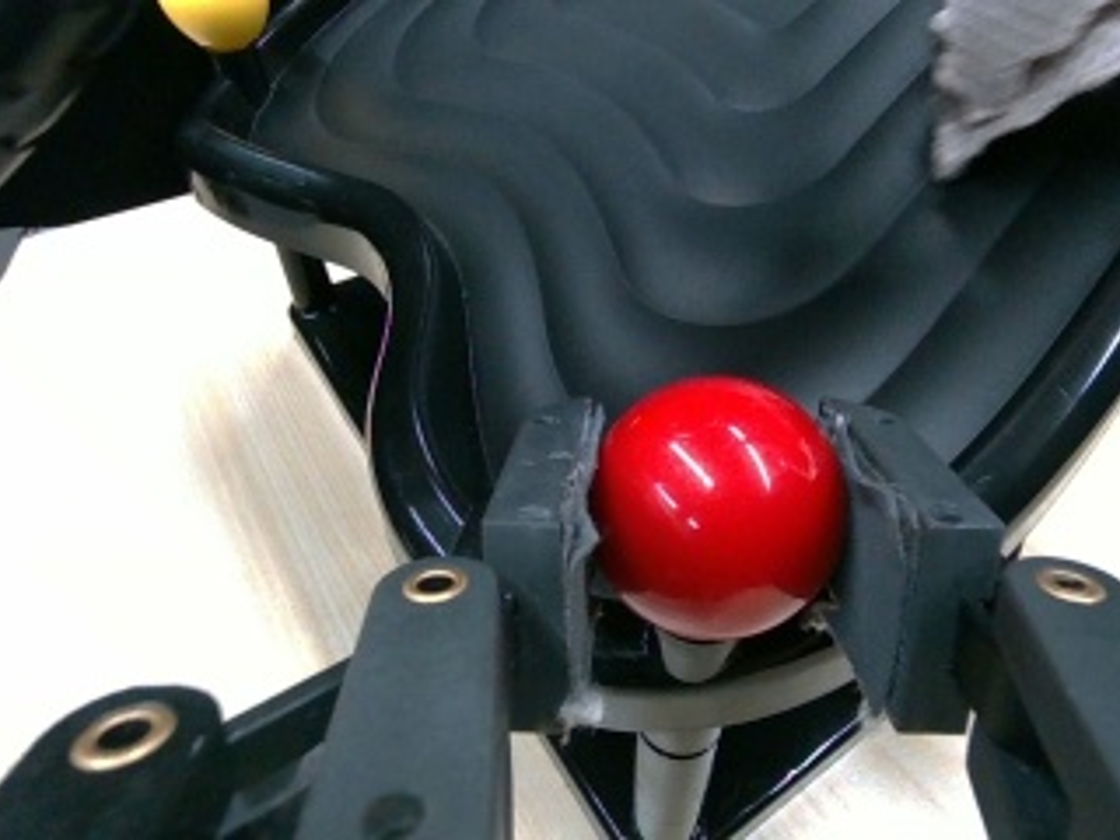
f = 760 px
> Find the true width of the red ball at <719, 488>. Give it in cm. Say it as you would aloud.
Three centimetres
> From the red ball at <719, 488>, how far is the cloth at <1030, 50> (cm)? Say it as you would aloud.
Eleven centimetres
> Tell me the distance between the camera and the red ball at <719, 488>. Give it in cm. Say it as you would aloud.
Eight centimetres
